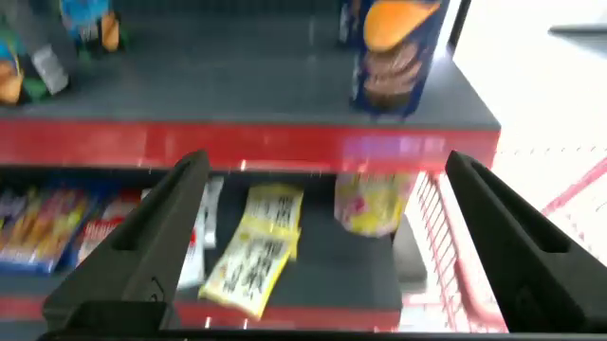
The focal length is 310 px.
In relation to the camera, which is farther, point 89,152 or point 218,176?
point 218,176

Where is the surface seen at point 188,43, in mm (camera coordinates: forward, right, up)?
(424, -150, 173)

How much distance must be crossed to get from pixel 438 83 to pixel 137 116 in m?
0.296

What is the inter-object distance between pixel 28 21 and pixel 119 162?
14.0 cm

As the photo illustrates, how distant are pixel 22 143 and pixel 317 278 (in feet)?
1.722

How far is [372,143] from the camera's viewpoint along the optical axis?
0.279m

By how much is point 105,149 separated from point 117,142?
14 mm

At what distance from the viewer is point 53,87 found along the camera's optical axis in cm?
30.0

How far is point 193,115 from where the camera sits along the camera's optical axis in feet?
0.928

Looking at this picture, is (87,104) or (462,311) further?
(462,311)

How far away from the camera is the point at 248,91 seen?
1.044 ft

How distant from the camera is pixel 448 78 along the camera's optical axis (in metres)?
0.328

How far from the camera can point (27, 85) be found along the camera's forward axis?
0.280 meters

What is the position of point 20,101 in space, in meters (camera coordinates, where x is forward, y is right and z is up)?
(0.286, -0.255, 0.062)

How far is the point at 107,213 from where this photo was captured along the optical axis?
2.369ft

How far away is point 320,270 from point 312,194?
0.200m

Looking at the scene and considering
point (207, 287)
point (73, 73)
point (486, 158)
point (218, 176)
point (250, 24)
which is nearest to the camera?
point (486, 158)

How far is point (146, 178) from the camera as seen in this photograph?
31.43 inches

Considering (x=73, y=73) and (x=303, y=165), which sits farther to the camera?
(x=73, y=73)

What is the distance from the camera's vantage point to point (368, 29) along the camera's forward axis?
228mm

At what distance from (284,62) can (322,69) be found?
0.050m

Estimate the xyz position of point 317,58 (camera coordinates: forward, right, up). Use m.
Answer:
(0.379, 0.023, 0.136)

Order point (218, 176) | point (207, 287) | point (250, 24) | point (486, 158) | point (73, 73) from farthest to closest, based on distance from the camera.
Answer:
point (218, 176), point (207, 287), point (250, 24), point (73, 73), point (486, 158)
